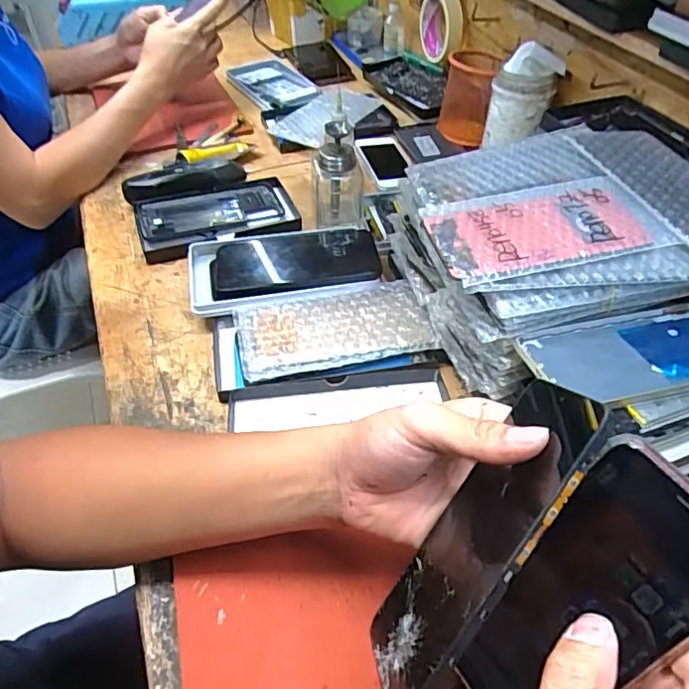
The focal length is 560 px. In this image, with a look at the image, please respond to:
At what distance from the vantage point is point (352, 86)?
87.4cm

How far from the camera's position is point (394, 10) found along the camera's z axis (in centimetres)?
90.3

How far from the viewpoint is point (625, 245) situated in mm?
391

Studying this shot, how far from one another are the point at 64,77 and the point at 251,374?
65.1cm

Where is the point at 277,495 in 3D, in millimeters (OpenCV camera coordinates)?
(-40, 90, 330)

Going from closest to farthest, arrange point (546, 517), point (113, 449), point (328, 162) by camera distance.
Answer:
point (546, 517) → point (113, 449) → point (328, 162)

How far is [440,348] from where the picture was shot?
49.2 cm

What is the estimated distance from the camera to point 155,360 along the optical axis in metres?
0.499

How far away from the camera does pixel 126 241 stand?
614mm

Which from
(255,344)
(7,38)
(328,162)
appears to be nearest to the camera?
(255,344)

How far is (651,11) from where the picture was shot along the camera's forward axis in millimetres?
445

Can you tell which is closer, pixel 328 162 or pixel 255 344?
pixel 255 344

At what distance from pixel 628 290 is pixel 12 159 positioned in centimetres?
60.8

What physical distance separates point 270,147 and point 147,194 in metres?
0.201

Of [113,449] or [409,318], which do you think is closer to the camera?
[113,449]

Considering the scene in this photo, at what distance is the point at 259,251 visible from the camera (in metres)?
0.555

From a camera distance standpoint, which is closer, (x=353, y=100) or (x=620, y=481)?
(x=620, y=481)

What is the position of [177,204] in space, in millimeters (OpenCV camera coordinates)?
(-194, -163, 645)

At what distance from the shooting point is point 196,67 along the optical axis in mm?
726

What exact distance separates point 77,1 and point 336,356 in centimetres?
81.4

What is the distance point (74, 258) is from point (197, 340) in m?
0.414

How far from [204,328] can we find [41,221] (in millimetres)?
283

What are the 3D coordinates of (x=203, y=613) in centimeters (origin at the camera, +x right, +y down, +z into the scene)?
(-9.0, 17.1, 35.6)
